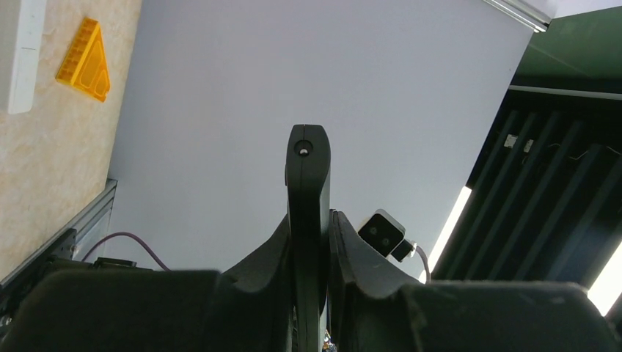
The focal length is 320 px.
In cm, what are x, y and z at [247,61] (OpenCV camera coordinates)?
(-15.7, -26.2, 72.1)

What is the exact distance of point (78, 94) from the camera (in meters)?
0.452

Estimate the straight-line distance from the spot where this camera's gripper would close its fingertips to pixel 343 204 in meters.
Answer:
0.752

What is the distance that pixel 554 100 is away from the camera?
2.022 meters

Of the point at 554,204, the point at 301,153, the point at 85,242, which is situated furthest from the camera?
the point at 554,204

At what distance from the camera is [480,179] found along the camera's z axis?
2390 mm

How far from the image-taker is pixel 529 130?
7.042 feet

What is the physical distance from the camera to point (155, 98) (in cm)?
70.3

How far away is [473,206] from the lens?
7.872 feet

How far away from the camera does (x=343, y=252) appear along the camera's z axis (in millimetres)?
98

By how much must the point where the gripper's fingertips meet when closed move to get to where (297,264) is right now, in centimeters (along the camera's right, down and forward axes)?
(-0.6, 0.9, -4.9)

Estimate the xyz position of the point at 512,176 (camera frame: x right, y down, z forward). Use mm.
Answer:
(1378, 2, 2208)

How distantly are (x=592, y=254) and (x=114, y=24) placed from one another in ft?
7.535

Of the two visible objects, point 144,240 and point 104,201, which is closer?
point 104,201

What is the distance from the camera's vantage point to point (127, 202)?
765 mm

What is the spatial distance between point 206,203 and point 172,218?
0.095 m

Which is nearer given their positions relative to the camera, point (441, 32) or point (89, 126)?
point (89, 126)

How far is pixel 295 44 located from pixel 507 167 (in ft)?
6.699

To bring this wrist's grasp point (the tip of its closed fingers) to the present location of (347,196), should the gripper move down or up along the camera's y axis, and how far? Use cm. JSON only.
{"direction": "down", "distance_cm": 3.9}

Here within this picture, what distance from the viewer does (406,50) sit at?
2.590ft

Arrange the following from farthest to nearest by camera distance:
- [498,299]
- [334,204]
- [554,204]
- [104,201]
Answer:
[554,204] > [334,204] > [104,201] > [498,299]

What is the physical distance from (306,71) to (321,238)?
71.1 centimetres

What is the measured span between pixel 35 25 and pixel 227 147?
1.613ft

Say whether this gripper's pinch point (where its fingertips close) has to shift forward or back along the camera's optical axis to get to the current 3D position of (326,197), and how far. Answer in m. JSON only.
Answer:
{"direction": "back", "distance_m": 0.052}

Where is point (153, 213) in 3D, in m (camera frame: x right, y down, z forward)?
(-0.407, 0.094, 0.789)

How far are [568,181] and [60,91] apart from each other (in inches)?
93.04
